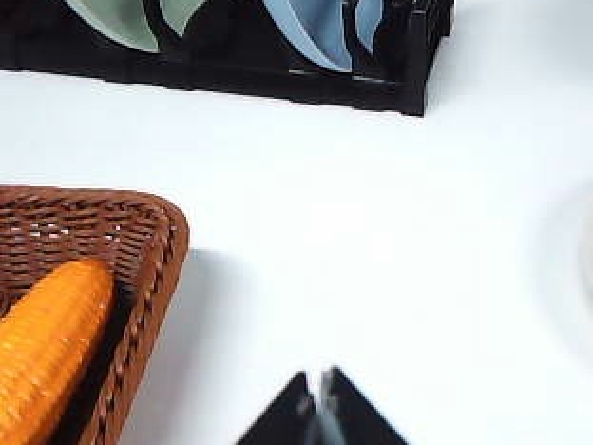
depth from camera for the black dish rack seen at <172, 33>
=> ~0.616 metres
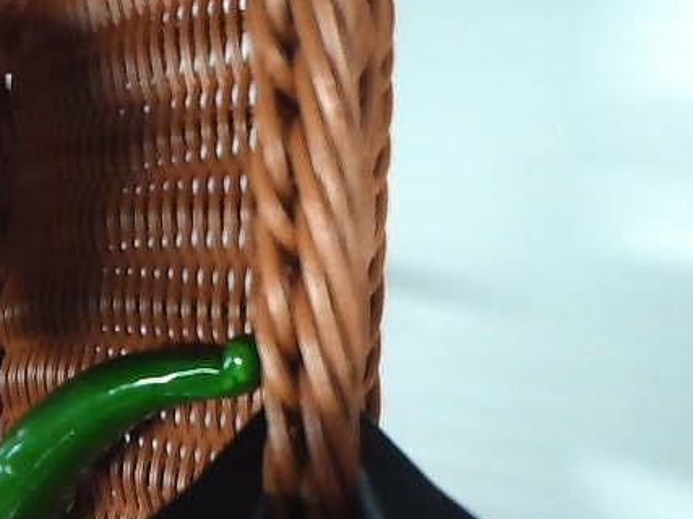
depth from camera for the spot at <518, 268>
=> ~0.282 metres
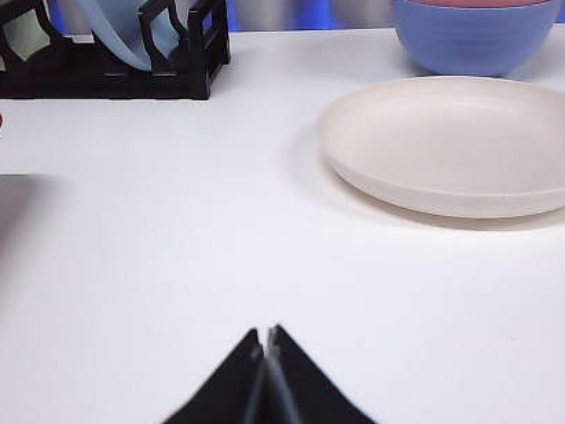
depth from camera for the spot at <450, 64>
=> ~0.553 metres
